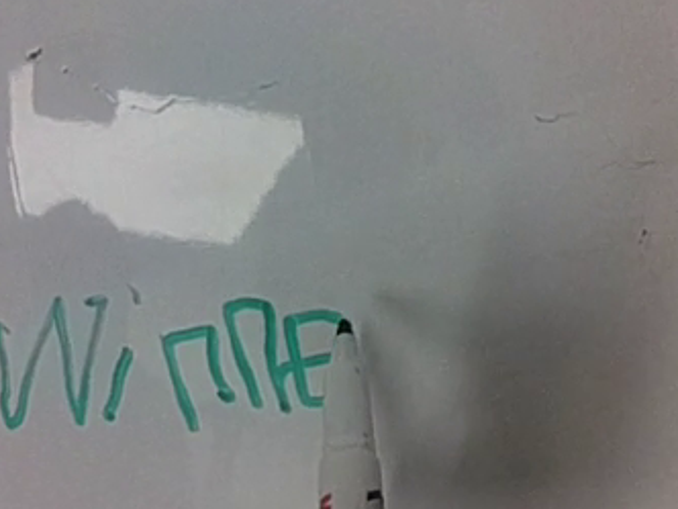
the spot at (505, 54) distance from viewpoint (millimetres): 133
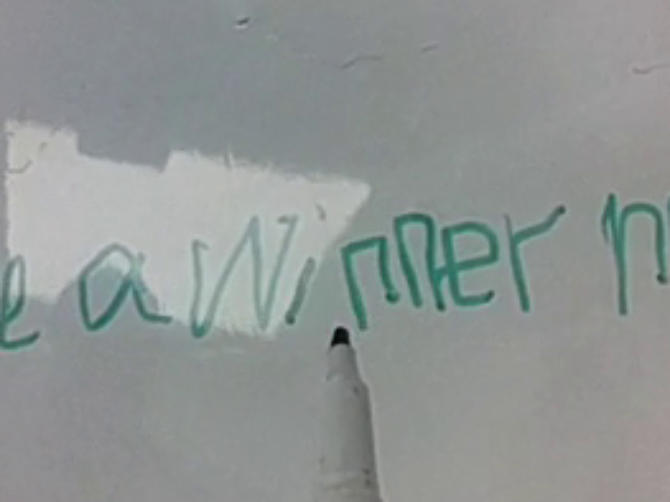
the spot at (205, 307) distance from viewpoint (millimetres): 252
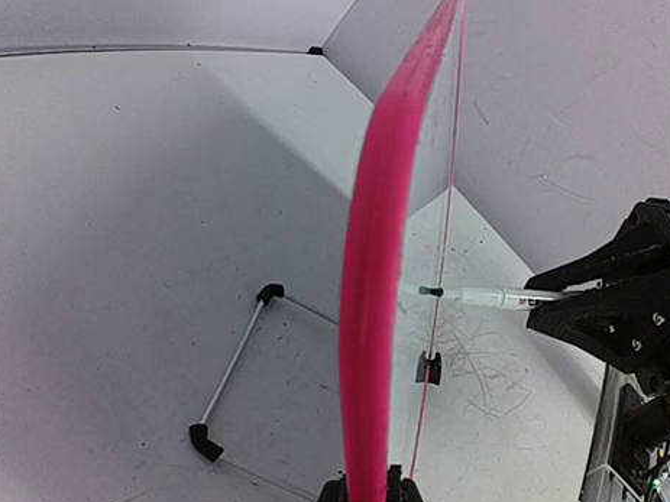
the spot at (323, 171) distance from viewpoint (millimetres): 565
